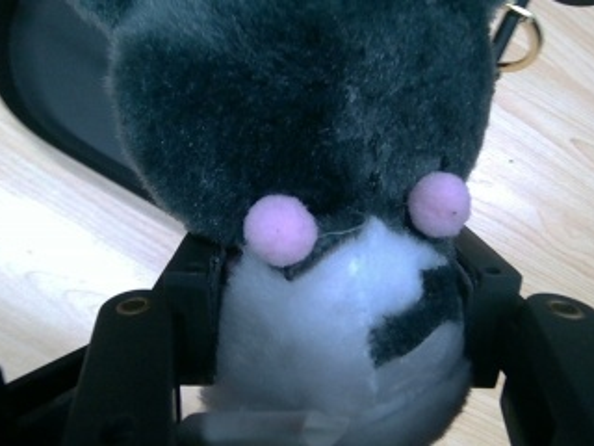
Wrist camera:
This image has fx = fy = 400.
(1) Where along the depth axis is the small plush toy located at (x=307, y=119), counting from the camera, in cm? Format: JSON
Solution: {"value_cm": 7.2}
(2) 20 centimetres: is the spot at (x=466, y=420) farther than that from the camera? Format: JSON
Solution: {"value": true}
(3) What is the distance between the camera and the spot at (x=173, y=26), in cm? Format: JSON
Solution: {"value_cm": 6.8}
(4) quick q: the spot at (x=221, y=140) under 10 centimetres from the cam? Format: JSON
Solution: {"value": true}
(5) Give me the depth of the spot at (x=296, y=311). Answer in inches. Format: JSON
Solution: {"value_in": 3.0}
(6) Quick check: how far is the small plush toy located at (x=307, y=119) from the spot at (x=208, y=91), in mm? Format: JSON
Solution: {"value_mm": 18}
